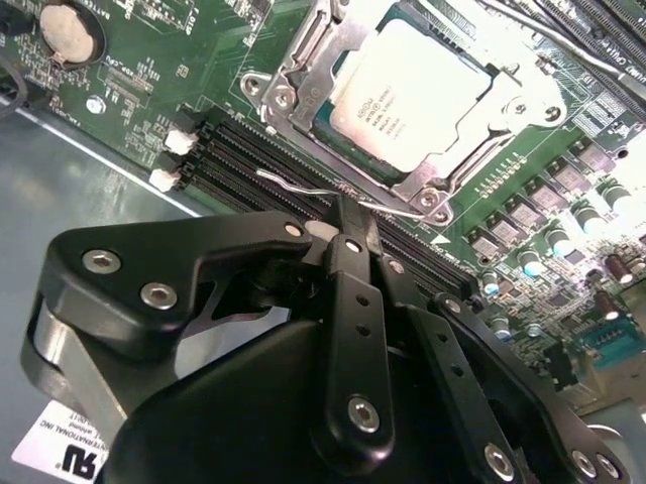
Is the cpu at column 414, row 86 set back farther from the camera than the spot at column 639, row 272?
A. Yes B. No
B.
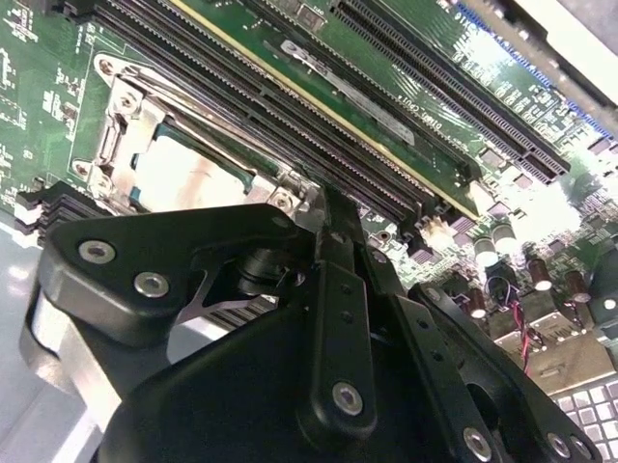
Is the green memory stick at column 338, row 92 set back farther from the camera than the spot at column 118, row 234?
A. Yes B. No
A.
